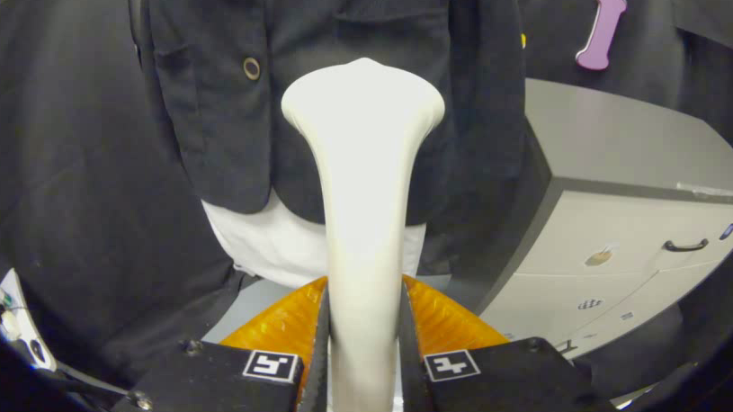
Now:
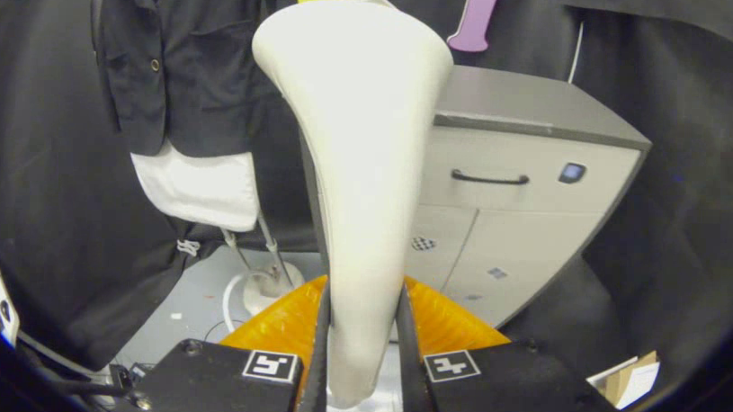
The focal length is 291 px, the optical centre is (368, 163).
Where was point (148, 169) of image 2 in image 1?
[235, 226]
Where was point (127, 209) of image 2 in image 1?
[178, 227]
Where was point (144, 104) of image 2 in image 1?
[227, 132]
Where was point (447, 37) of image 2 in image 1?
[576, 54]
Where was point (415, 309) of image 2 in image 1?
on the gripper
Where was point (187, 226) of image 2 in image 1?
hidden
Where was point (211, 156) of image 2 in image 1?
hidden
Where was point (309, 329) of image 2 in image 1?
on the gripper
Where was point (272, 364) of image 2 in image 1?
on the gripper
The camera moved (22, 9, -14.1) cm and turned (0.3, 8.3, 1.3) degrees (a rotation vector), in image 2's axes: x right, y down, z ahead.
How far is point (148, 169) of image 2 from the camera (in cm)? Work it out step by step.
Same point in image 1: (235, 226)
Lens distortion: too large to triangulate
Estimated depth ≈ 47.3 cm
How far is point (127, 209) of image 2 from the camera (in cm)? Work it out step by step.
Same point in image 1: (178, 227)
Lens distortion: too large to triangulate
Estimated depth ≈ 99.9 cm
